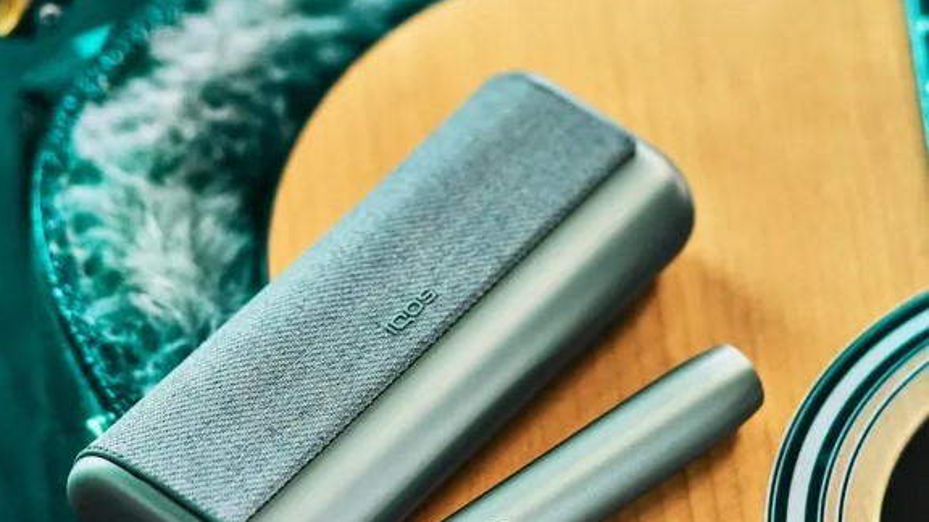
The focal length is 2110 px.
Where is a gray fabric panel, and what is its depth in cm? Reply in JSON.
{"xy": [365, 292], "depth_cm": 34.9}
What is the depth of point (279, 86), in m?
0.40
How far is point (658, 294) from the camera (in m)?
0.37
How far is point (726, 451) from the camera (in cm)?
35.5
